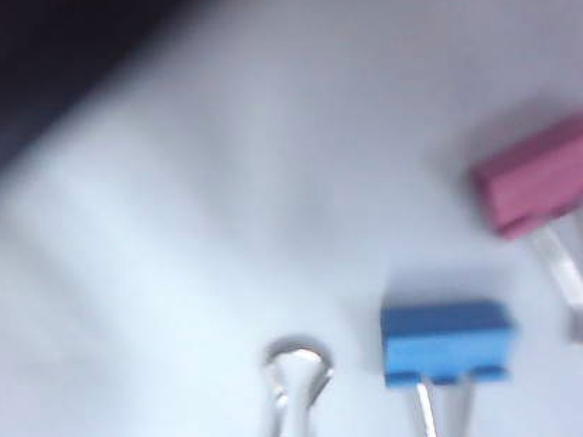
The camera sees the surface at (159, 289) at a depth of 135 mm.
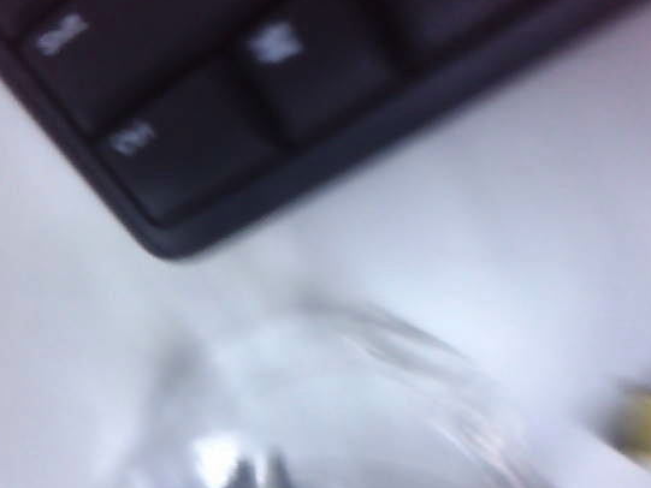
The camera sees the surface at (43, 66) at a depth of 90 mm.
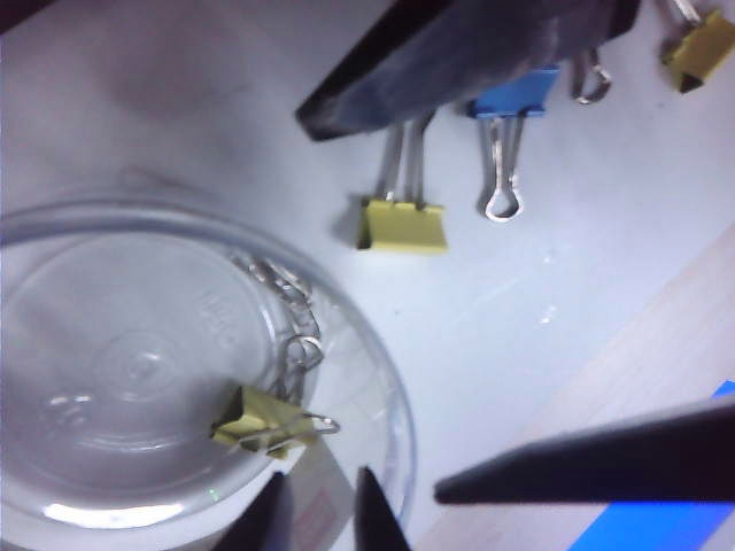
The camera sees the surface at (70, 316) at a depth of 130 mm.
